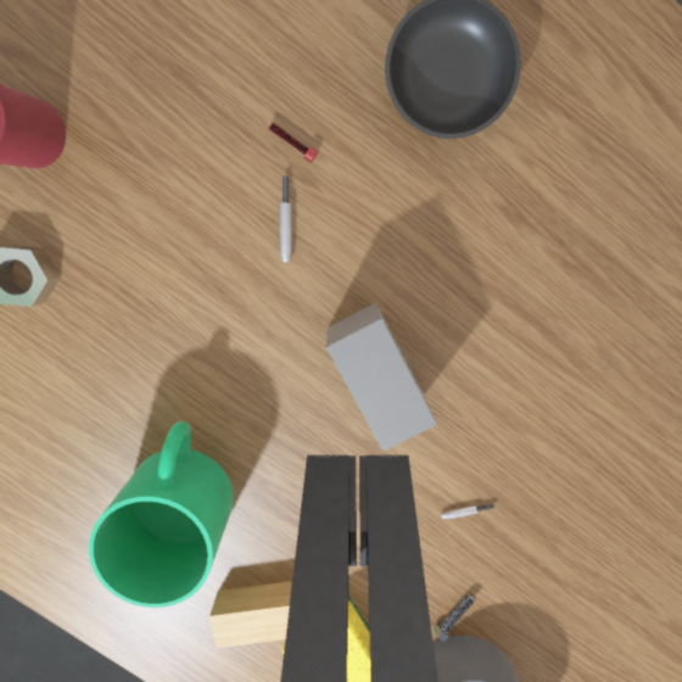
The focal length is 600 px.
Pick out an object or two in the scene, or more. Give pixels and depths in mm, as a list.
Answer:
- mug (160, 535): 465 mm
- block (379, 376): 377 mm
- nut (40, 273): 404 mm
- cylinder (28, 130): 356 mm
- bolt (295, 143): 400 mm
- bowl (452, 67): 392 mm

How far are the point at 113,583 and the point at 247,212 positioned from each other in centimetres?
26.5

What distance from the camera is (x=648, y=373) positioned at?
1.451 ft

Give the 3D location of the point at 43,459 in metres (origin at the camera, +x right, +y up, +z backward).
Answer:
(-0.227, -0.090, -0.455)

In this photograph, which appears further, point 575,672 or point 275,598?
point 575,672

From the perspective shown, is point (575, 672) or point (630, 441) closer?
point (630, 441)

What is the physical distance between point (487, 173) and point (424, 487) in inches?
9.33

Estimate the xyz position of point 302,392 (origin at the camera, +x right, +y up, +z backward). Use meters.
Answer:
(-0.029, -0.039, -0.444)

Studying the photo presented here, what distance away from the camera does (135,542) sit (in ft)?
1.450

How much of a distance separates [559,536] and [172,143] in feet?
1.352

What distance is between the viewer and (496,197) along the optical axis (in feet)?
1.359

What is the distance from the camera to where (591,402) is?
1.466 feet

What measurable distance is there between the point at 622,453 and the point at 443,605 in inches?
7.33

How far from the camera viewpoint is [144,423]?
0.449 metres

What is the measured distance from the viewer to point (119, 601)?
482 millimetres

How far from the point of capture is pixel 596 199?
1.361ft

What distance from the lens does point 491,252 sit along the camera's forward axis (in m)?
0.423

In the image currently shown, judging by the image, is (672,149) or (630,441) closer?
(672,149)
